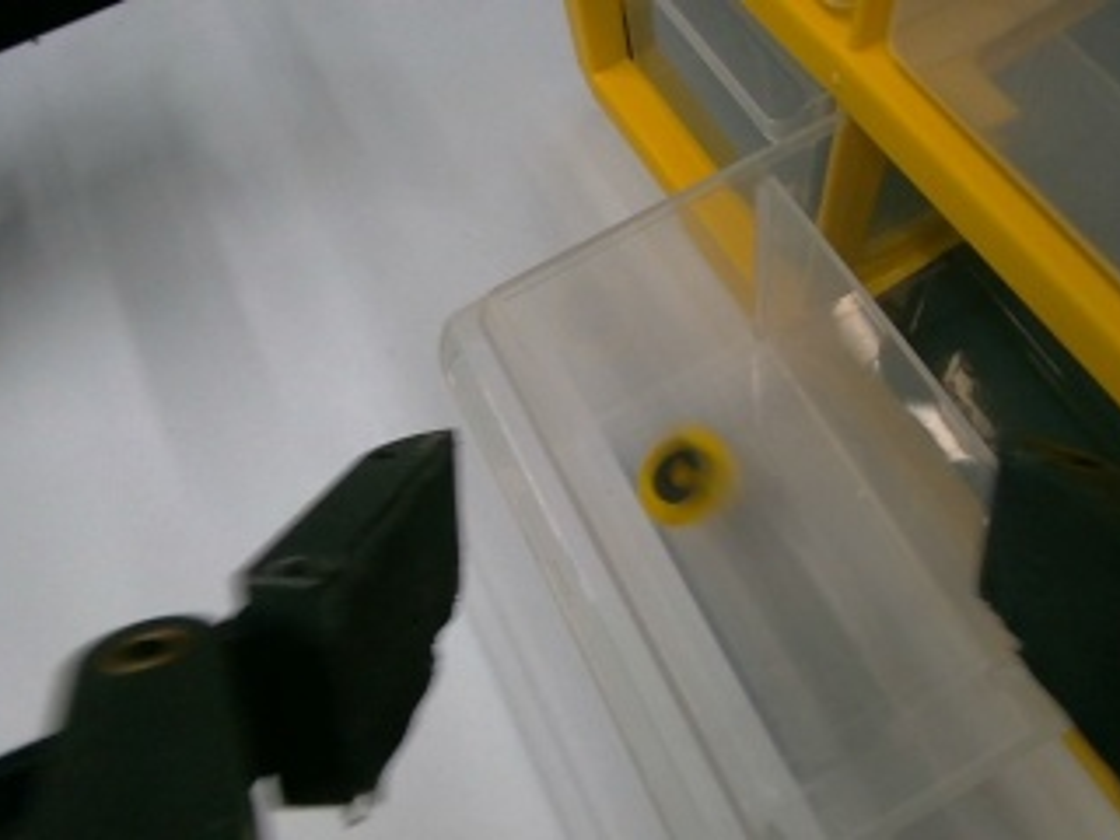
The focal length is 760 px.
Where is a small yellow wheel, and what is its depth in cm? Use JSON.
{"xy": [687, 477], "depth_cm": 24.1}
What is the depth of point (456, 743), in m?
0.222
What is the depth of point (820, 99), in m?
0.163
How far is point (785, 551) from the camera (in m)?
0.232
